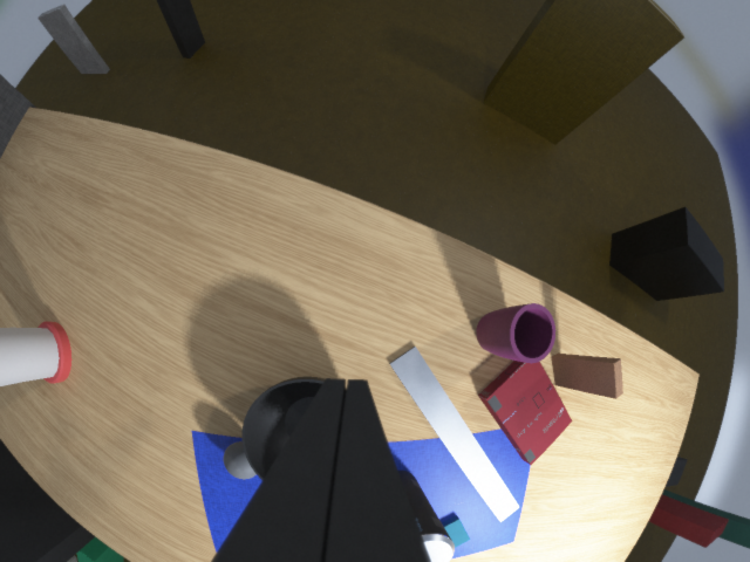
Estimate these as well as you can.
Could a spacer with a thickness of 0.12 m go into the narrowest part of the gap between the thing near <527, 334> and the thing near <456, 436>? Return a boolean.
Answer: False
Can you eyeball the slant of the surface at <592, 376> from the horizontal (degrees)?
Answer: 90
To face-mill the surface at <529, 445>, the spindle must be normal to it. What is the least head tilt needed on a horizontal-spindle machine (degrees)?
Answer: 90
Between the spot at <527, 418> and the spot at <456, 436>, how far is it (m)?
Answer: 0.09
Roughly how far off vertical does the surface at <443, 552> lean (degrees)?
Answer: 89
